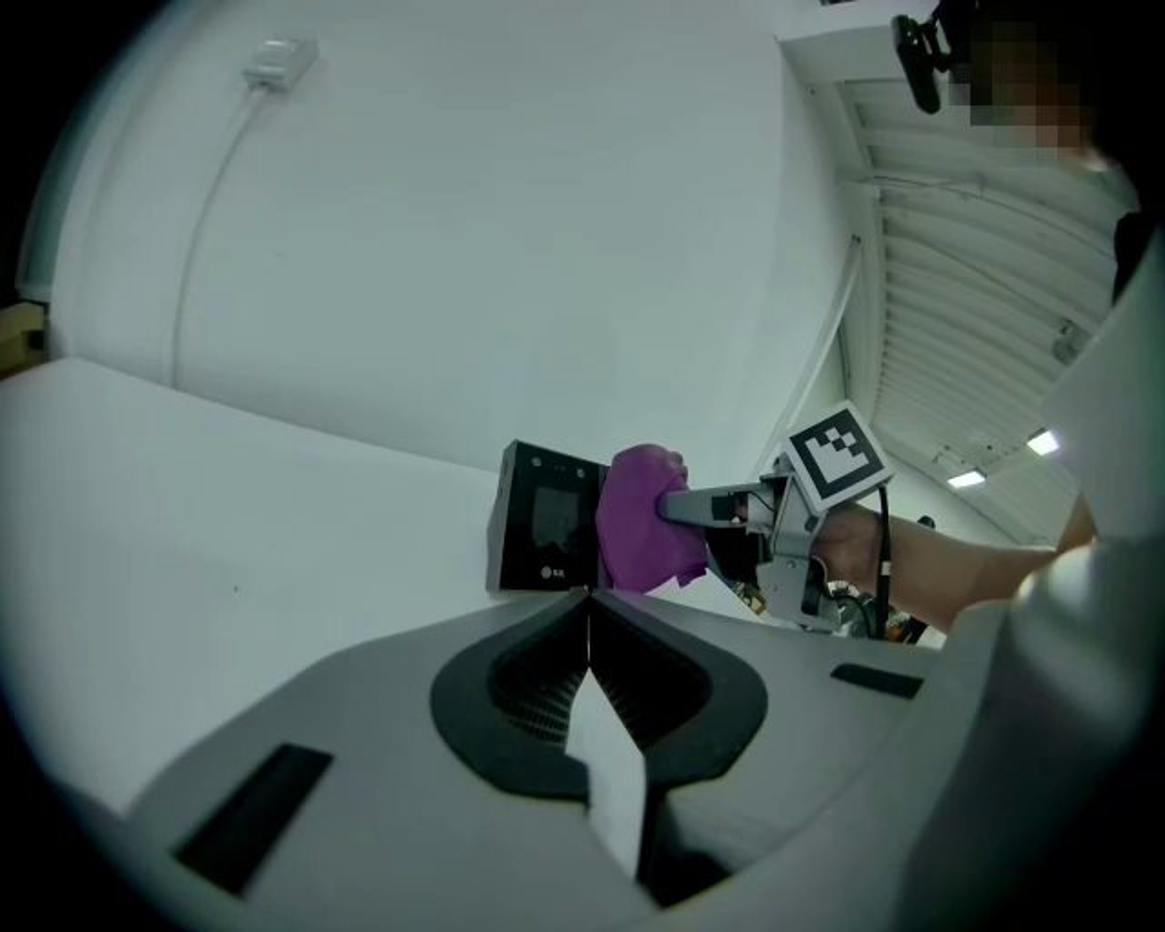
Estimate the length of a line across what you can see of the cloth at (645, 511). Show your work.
Actual span: about 13.7 cm
Edges: (633, 449), (660, 584)
Span in the image = sqrt((660 - 633)^2 + (584 - 449)^2) = 138 px
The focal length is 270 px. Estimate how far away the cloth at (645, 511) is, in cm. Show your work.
Distance from the camera = focal length * actual span / span in the image = 270 * 13.7 / 138 = 26.8 cm
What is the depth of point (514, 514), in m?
0.217
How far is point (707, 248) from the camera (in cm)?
54.9
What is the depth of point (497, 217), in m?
0.334
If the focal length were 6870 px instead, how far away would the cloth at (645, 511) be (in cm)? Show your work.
Distance from the camera = focal length * actual span / span in the image = 6870 * 13.7 / 138 = 682.0 cm
